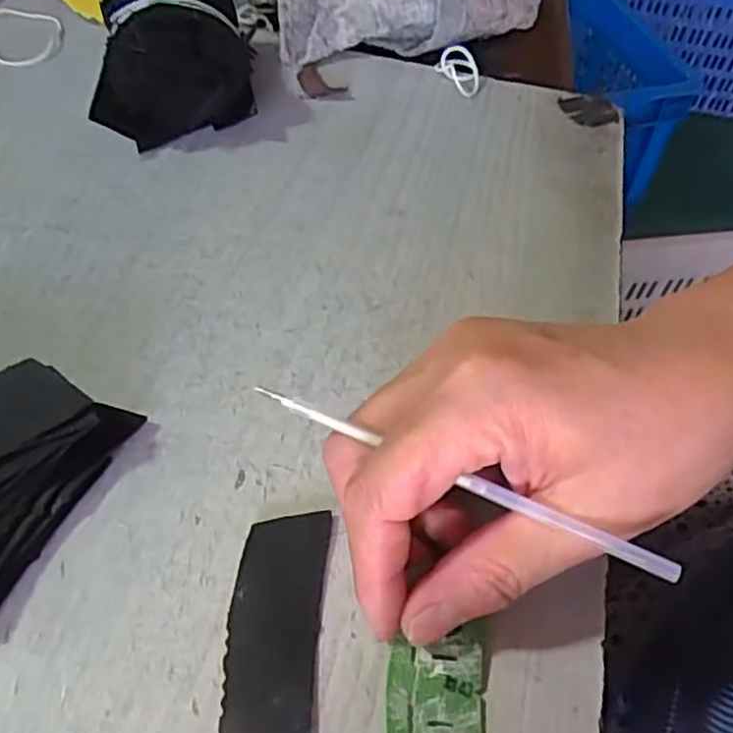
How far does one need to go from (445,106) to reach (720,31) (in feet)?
5.106

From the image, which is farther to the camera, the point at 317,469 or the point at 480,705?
the point at 317,469

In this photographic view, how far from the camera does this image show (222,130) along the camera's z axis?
14.20 inches

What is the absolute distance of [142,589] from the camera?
22.1cm

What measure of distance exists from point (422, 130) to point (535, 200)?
2.91 inches

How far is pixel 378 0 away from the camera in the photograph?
1.324 feet

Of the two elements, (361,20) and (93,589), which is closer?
(93,589)

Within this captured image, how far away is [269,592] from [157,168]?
0.702ft

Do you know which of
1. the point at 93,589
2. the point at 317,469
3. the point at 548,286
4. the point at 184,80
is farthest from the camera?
the point at 184,80

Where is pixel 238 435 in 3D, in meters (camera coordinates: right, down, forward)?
(-0.045, 0.025, 0.256)

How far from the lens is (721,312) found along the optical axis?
0.215m

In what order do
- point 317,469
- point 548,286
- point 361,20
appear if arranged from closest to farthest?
1. point 317,469
2. point 548,286
3. point 361,20

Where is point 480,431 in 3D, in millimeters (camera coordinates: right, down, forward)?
(29, 16, 179)

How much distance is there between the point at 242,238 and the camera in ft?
1.052

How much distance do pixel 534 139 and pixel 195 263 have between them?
19.0 cm

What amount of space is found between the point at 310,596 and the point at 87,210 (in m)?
0.203

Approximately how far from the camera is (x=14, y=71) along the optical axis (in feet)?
1.272

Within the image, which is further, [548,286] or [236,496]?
[548,286]

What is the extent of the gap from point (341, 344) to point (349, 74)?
19.3cm

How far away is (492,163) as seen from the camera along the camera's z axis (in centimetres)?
35.9

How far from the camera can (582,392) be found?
0.182 meters

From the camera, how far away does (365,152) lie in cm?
36.2

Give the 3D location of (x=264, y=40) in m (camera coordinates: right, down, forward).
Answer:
(-0.057, -0.183, 0.417)
